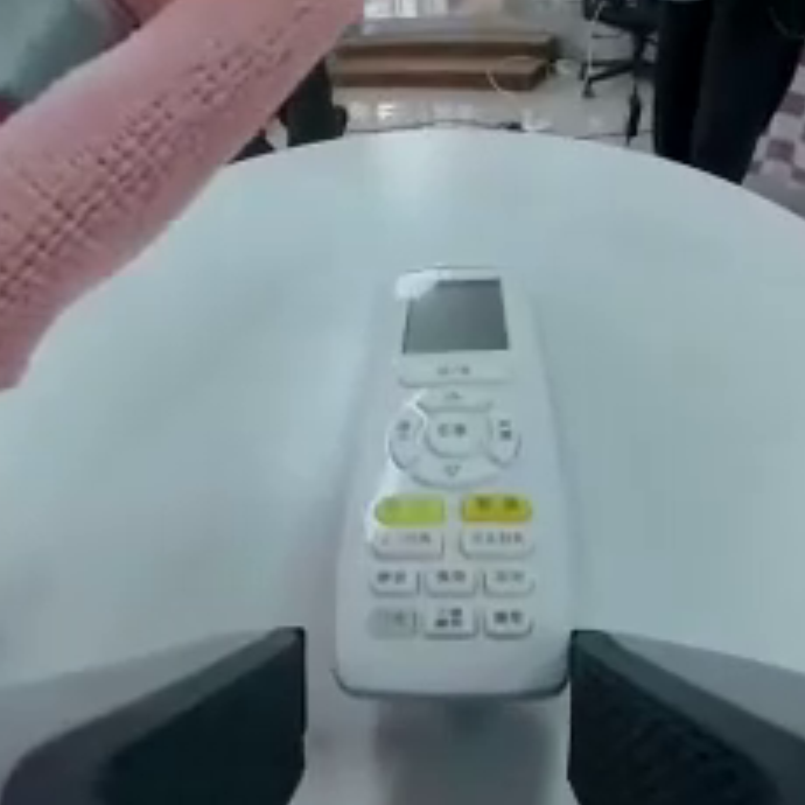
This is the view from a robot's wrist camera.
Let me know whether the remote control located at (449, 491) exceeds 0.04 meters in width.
Yep.
